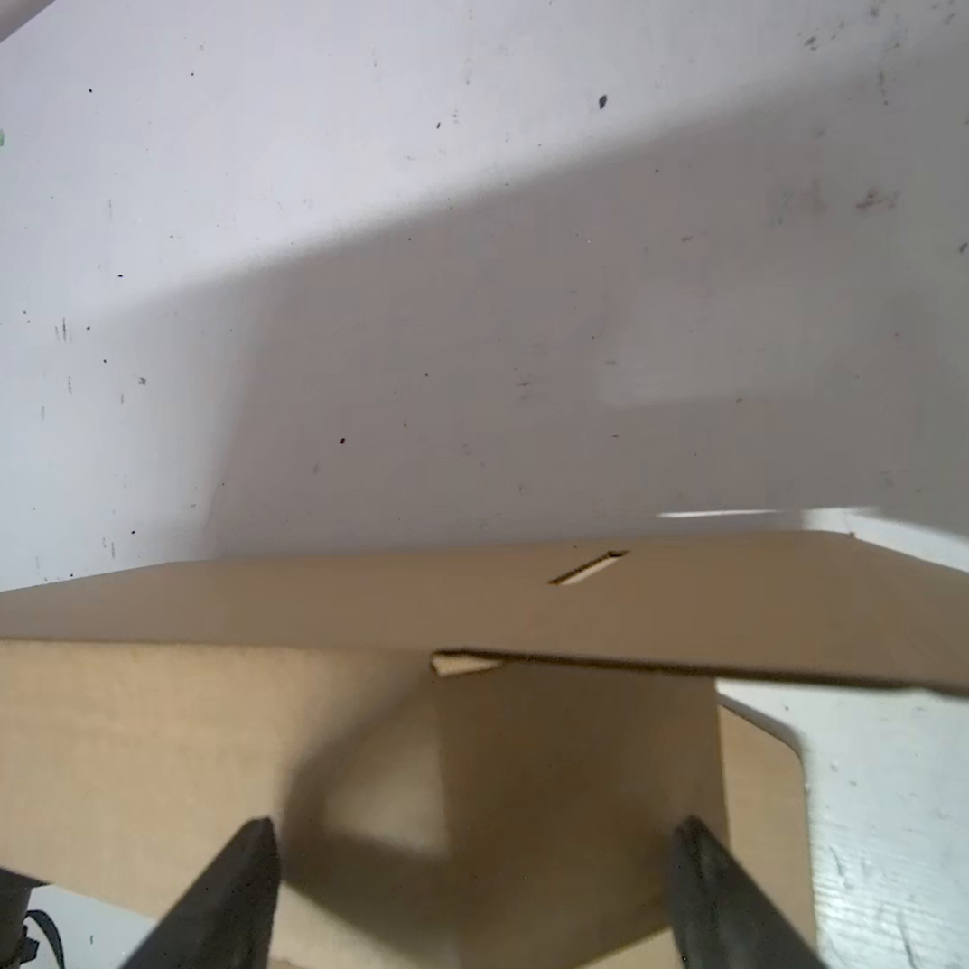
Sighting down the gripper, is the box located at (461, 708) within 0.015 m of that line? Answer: no
